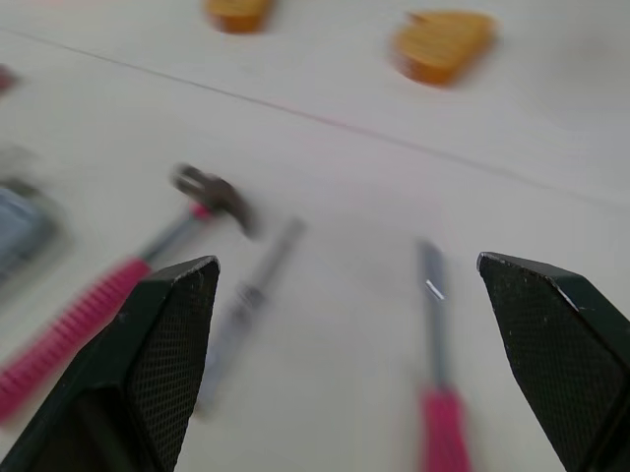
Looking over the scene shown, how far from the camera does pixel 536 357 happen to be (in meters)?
0.078

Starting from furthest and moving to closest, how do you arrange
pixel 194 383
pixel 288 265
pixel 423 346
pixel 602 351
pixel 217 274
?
pixel 288 265, pixel 423 346, pixel 217 274, pixel 194 383, pixel 602 351

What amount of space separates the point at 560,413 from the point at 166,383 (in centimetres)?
7.2

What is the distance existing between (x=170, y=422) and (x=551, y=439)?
72 mm

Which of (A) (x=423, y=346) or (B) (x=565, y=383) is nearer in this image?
(B) (x=565, y=383)

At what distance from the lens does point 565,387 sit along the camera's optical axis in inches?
2.72

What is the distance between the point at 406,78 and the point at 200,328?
34.0 centimetres

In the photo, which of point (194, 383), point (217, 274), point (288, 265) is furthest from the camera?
point (288, 265)

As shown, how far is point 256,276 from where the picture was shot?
224 mm

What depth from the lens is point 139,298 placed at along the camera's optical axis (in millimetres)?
69

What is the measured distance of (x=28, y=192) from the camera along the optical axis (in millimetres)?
284

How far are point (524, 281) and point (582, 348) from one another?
0.020m

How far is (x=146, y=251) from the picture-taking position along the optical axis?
0.239m

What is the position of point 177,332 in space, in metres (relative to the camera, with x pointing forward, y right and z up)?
(0.073, -0.026, -0.019)

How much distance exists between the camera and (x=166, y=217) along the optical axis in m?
0.259

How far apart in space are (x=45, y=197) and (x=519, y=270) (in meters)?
0.314

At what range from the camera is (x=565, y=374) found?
0.069 meters

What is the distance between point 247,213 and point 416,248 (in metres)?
0.110

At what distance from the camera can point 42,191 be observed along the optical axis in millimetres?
284

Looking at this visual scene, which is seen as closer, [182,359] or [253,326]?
[182,359]

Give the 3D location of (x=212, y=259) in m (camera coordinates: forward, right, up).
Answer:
(0.101, -0.027, -0.006)

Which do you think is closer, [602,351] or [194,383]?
[602,351]

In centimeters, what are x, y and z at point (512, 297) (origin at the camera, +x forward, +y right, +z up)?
(8.8, 4.5, -1.4)
